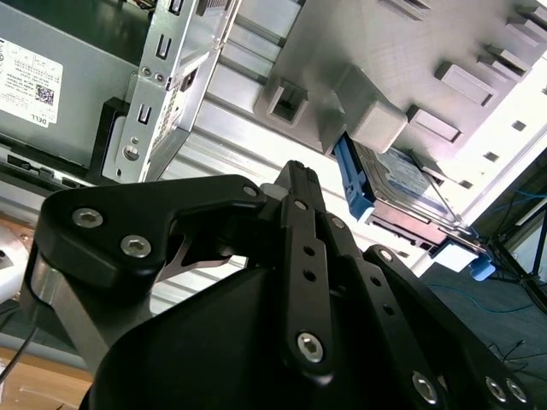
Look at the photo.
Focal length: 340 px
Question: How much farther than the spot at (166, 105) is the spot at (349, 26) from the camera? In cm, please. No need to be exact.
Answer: 11 cm

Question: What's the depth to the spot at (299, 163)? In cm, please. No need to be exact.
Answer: 16 cm

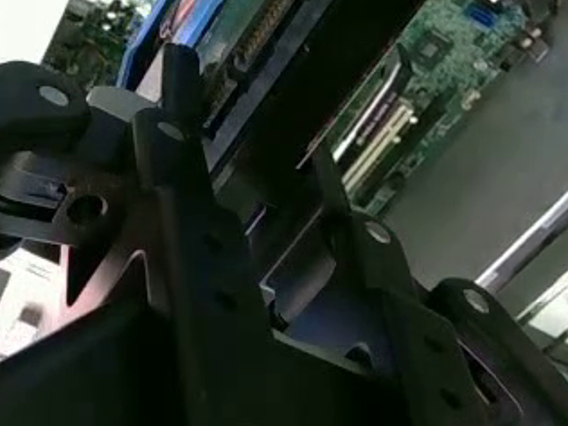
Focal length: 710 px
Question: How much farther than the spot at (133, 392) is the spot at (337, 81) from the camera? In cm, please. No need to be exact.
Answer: 6 cm

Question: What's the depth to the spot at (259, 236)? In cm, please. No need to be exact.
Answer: 14 cm

